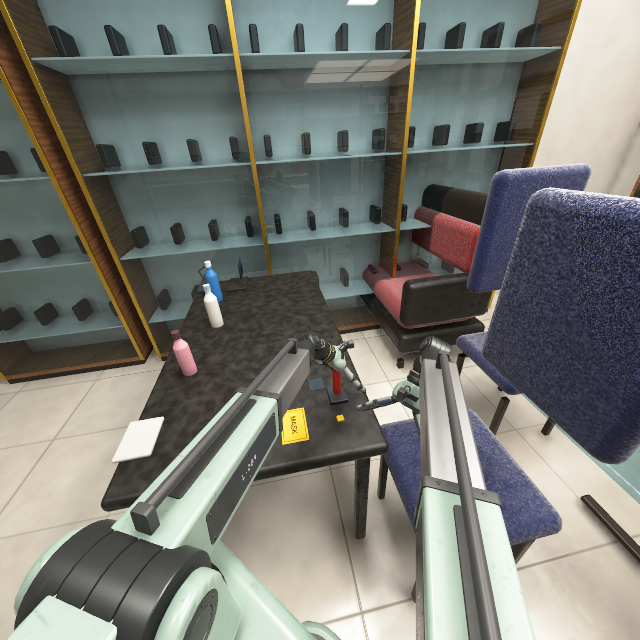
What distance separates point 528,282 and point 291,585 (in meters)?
1.50

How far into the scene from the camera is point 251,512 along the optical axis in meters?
1.45

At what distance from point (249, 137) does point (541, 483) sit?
2.67 metres

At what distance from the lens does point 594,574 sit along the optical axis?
3.859ft

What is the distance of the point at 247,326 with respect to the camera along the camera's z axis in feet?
5.16

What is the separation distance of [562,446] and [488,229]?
1.37 meters

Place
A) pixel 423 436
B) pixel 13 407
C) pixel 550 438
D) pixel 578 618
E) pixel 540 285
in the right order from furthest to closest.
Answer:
pixel 13 407, pixel 550 438, pixel 578 618, pixel 540 285, pixel 423 436

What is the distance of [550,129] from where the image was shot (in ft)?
8.75

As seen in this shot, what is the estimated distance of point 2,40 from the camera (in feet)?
5.01

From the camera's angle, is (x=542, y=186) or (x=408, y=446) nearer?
(x=408, y=446)

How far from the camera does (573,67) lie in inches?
96.02

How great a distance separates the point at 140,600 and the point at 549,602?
1639 millimetres

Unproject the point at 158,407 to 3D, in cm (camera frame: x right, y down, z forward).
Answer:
(-63.2, 34.2, 109.6)

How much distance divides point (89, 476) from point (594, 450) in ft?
7.75

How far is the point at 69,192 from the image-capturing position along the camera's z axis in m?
1.88

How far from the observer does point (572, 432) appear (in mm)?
771

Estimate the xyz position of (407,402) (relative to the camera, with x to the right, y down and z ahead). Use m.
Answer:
(0.216, 0.204, 0.691)

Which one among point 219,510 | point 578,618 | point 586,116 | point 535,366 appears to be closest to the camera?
point 219,510

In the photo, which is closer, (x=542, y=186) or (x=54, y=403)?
(x=542, y=186)

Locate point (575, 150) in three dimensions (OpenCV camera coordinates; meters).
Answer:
(2.566, -1.703, 2.812)

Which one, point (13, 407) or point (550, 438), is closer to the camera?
point (550, 438)

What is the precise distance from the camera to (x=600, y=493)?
1437 millimetres

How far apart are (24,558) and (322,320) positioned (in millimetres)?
1838
